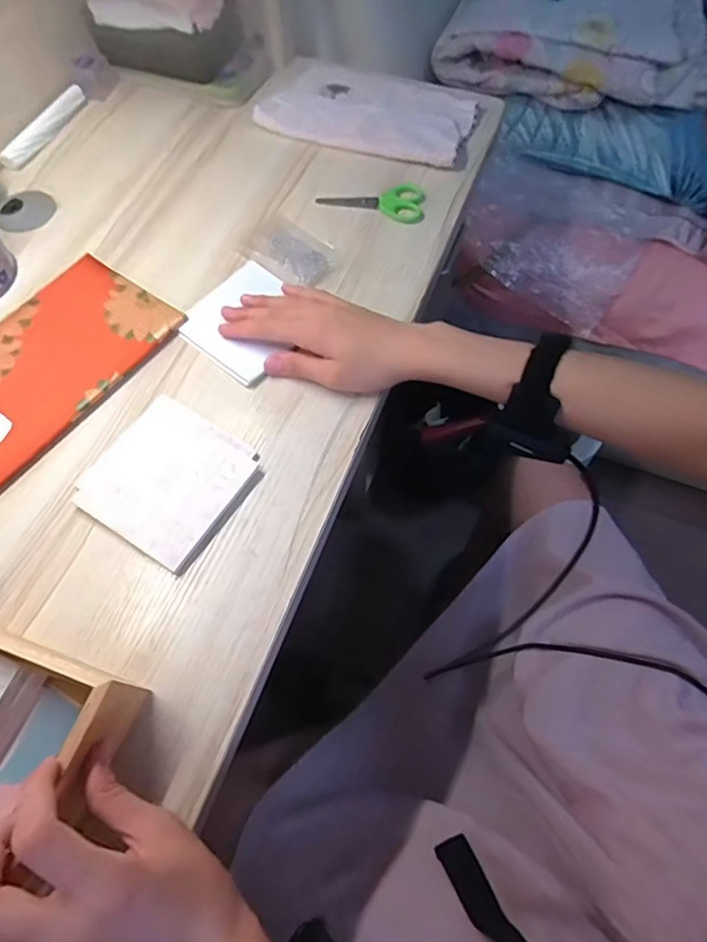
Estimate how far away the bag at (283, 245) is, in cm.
52.8
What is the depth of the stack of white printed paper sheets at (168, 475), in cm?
42.0
